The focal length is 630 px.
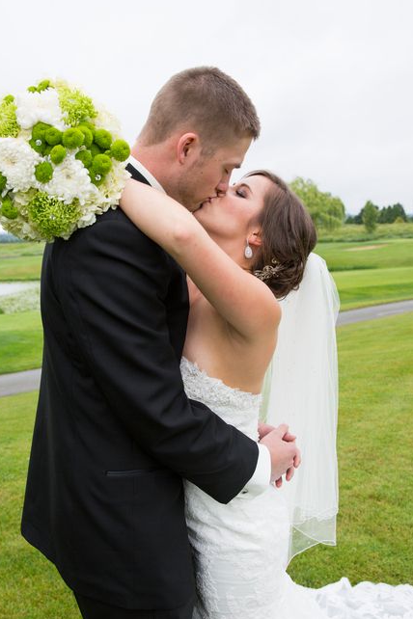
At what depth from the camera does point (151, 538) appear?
2.23 metres

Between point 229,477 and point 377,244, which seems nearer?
point 229,477

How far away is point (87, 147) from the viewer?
2027 mm

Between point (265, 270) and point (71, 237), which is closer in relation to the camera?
point (71, 237)

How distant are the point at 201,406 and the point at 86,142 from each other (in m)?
1.01

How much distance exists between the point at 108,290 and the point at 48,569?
409cm

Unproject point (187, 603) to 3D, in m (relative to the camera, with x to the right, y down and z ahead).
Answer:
(-0.07, 1.09, 2.32)

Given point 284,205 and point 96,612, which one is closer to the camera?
point 96,612

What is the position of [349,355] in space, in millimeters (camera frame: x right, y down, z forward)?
(3524, 1126, 15461)

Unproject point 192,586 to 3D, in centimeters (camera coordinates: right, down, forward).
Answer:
(-5, 104, 236)

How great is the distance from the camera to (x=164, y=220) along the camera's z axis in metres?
1.98

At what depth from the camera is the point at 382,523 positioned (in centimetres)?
576

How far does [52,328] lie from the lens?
2.27 m

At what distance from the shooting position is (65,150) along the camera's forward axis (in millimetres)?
1958

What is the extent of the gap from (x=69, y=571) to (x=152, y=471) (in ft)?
1.81

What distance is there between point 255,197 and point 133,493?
145 cm

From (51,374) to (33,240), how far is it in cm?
52

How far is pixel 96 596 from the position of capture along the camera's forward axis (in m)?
2.30

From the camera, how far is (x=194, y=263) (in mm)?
2028

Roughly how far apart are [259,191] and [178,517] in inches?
58.8

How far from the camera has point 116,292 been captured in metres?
2.01

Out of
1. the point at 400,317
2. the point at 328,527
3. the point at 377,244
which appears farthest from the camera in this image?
the point at 377,244

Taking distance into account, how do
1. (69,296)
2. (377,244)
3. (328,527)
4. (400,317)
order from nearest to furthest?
1. (69,296)
2. (328,527)
3. (400,317)
4. (377,244)
